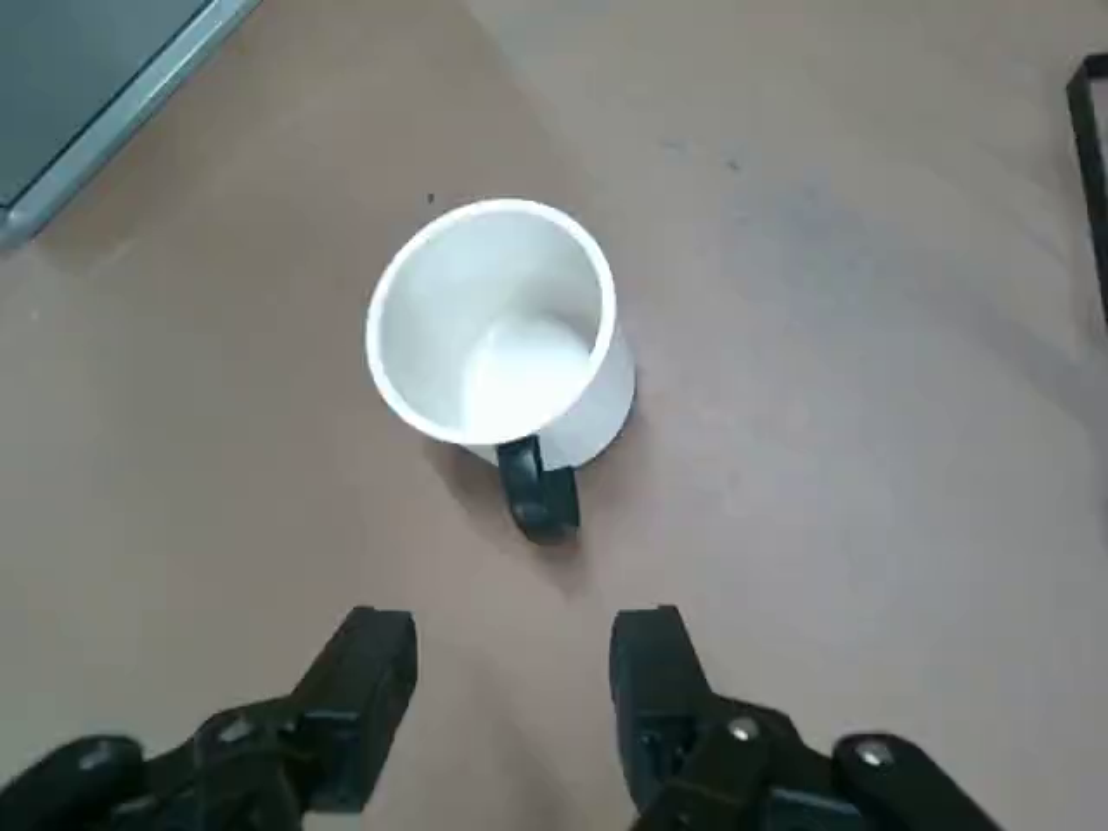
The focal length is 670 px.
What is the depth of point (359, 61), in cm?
40.9
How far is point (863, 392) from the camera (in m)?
0.287
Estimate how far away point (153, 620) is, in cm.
33.8
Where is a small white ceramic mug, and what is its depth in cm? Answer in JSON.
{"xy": [497, 354], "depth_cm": 33.1}
